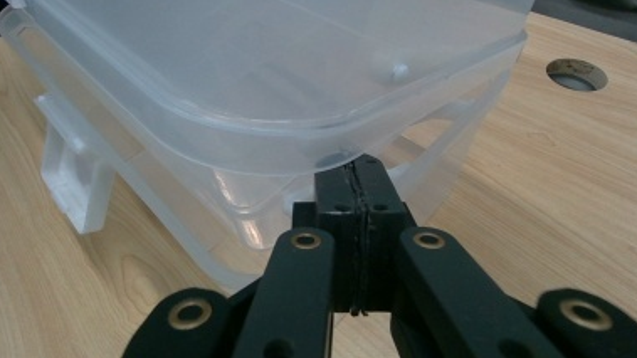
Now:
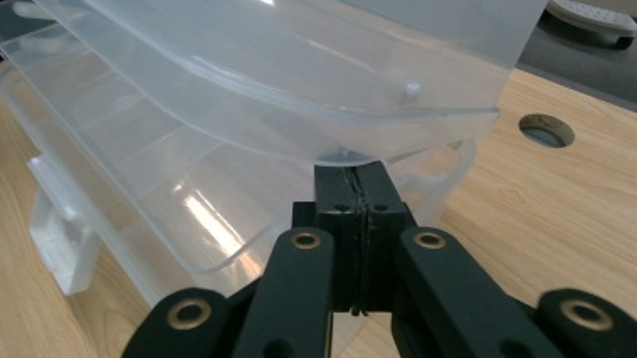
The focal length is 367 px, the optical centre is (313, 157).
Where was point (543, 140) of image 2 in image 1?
[572, 86]
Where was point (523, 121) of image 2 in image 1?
[550, 67]
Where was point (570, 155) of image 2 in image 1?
[604, 98]
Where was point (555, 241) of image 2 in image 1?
[588, 182]
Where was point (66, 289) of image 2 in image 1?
[80, 229]
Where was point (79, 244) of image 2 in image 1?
[91, 182]
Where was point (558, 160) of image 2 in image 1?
[591, 103]
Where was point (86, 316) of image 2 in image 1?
[103, 261]
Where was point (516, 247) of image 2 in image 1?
[547, 189]
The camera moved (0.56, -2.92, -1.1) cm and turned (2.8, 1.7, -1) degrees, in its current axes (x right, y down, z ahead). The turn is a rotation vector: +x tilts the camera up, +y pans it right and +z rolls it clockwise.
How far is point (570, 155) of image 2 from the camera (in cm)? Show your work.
In image 1: (604, 98)
Lens distortion: small
Without the rotation = (604, 98) rotated by (-2.8, -1.7, 1) degrees = (586, 122)
Parallax in y = 122 - 155 = -33 px
Pixels from centre = 122 - 157 = -35 px
Depth = (focal length * move down - pixels from centre * move ahead) / parallax = (367 * (-2.92) - (-35) * (-1.1)) / (-33) = (-1071.64 - 38.5) / (-33) = -1110.14 / (-33) = 33.6 cm
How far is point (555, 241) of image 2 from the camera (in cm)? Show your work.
In image 1: (588, 182)
Lens distortion: small
Without the rotation = (588, 182) rotated by (-2.8, -1.7, 1) degrees = (572, 204)
Parallax in y = 204 - 241 = -37 px
Pixels from centre = 204 - 157 = 47 px
Depth = (focal length * move down - pixels from centre * move ahead) / parallax = (367 * (-2.92) - 47 * (-1.1)) / (-37) = (-1071.64 - (-51.7)) / (-37) = -1019.94 / (-37) = 27.6 cm
